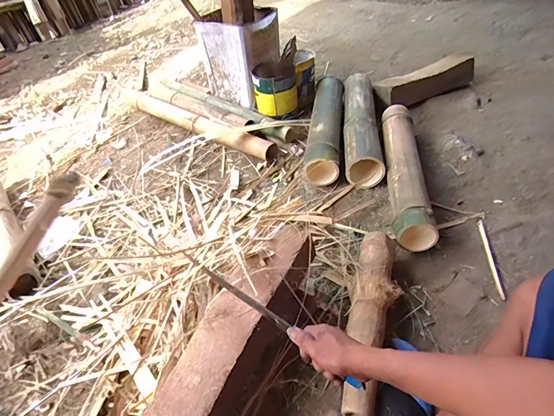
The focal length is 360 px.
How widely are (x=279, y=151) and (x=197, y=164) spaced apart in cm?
32.5

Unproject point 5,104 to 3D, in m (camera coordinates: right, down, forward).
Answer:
(-1.499, -0.571, 2.011)

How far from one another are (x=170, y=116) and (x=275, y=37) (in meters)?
0.568

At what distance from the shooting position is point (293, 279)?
756 millimetres

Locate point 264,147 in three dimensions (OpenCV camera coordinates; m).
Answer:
(-0.044, -0.219, 1.313)

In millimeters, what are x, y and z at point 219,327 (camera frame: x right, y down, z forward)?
(-110, 231, 701)

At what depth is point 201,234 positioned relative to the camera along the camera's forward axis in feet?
3.313

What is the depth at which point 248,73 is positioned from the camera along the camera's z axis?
5.029 feet

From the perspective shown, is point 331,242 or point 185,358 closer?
point 185,358

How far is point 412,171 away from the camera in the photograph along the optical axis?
1088 mm

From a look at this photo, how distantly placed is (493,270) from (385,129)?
606mm

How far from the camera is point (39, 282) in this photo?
100.6 centimetres

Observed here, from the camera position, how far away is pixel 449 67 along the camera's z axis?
5.212 feet

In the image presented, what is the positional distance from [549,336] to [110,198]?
4.116 feet

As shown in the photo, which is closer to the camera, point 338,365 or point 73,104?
point 338,365

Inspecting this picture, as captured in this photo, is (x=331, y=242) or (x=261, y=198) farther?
(x=261, y=198)

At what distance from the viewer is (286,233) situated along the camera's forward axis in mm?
813

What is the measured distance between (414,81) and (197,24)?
940mm

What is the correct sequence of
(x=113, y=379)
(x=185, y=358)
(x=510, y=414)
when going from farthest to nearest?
(x=113, y=379)
(x=185, y=358)
(x=510, y=414)

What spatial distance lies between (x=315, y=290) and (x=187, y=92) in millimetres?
1236

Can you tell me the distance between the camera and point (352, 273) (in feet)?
3.094

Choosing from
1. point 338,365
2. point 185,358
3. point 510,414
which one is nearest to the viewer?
point 510,414

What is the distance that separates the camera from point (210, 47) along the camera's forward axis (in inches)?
61.39
